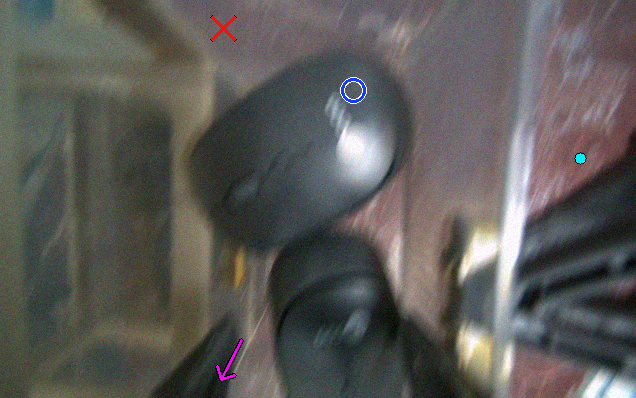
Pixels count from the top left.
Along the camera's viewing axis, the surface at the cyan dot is 24 cm out.
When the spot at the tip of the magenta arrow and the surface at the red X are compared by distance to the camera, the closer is the spot at the tip of the magenta arrow.
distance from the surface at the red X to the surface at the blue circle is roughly 28 cm
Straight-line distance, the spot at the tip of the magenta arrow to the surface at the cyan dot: 37 cm.
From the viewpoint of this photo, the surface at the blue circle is 8 cm away.
